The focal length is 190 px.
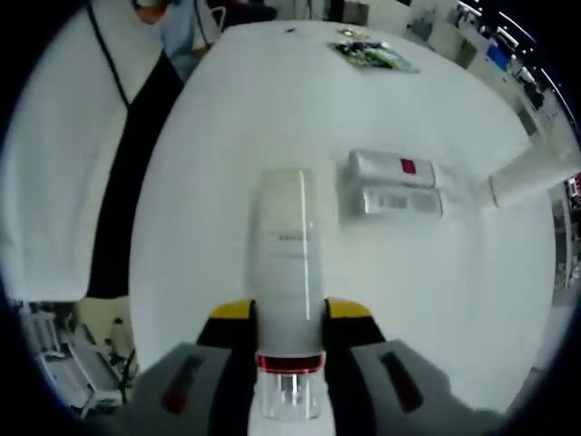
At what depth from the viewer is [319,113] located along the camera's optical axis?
185 mm

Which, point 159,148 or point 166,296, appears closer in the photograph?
point 166,296

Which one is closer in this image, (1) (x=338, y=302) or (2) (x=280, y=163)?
(1) (x=338, y=302)

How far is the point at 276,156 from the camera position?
17.1 centimetres

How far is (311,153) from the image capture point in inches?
6.74

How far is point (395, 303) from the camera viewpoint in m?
0.135

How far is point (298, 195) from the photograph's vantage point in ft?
0.348

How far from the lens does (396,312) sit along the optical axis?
0.132 m

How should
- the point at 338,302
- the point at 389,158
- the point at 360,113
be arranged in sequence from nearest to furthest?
1. the point at 338,302
2. the point at 389,158
3. the point at 360,113

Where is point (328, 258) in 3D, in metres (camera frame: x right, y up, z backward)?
(0.029, -0.034, -0.147)

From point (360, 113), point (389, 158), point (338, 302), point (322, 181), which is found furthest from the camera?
point (360, 113)

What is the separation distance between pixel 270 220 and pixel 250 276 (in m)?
0.066

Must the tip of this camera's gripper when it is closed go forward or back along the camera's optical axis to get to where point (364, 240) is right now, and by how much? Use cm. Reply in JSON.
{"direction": "forward", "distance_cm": 2.2}

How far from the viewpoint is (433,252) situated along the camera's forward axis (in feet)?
0.474

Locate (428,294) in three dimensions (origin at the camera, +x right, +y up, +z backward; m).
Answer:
(0.129, -0.075, -0.134)

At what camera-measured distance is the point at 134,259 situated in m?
0.148

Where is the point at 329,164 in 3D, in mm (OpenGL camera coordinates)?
(35, 47, -168)

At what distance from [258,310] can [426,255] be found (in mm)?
155

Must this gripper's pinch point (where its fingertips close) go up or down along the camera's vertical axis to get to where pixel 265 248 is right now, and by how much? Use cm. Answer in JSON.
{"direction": "up", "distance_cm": 3.8}

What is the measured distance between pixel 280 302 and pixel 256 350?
0.031 metres

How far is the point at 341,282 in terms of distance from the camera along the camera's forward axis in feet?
0.466

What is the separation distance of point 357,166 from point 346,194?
0.094 ft

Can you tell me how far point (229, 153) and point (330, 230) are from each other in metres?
0.121

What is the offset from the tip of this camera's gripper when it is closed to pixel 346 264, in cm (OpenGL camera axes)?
(3.3, 1.6, -1.8)

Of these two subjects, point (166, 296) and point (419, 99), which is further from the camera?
point (419, 99)

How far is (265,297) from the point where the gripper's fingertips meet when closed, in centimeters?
4.6

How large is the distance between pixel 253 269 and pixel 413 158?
0.554 ft
